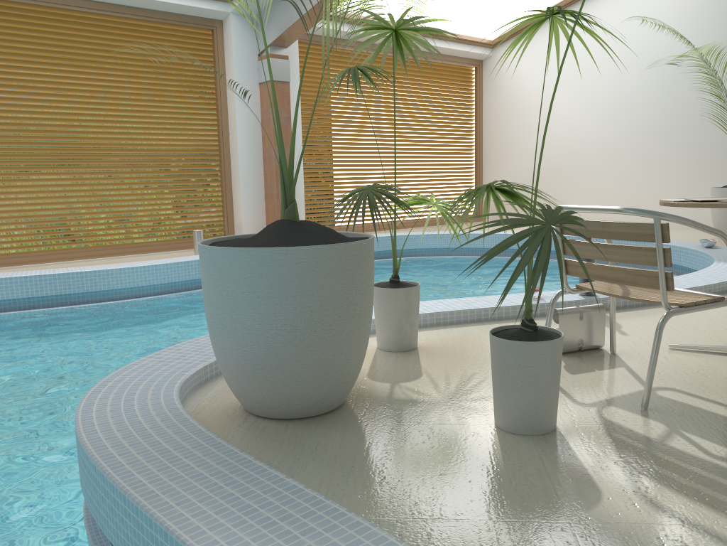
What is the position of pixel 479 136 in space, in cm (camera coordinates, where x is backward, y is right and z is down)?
(-1191, 220, -257)

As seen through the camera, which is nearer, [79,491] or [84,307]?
[79,491]

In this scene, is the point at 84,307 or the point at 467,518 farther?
the point at 84,307

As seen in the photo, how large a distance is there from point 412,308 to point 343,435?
43.7 inches

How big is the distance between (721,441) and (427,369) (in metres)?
1.21

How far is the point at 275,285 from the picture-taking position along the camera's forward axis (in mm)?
2083

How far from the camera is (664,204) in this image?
2.88m

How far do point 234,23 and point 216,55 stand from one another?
1.56ft

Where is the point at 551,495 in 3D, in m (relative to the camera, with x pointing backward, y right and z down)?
(-1.70, 0.51, 0.60)

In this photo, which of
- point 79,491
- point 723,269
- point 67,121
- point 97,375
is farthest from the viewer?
point 67,121

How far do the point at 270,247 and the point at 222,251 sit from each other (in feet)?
0.59

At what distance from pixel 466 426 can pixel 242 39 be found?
292 inches

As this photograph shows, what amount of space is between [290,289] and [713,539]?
1.35 metres

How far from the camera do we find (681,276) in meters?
4.72

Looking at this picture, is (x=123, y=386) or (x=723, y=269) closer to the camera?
(x=123, y=386)

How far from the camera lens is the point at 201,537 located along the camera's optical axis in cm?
140

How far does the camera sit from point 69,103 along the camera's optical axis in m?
7.53

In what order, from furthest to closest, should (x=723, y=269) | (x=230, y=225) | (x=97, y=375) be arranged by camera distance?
1. (x=230, y=225)
2. (x=723, y=269)
3. (x=97, y=375)

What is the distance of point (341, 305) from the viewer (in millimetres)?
2172

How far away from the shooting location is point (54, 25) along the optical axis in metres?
7.29

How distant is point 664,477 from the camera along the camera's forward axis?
1786 millimetres

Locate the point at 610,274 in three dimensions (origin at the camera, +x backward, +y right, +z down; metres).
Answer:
(-2.52, 0.99, 0.00)

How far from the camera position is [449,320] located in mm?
3717
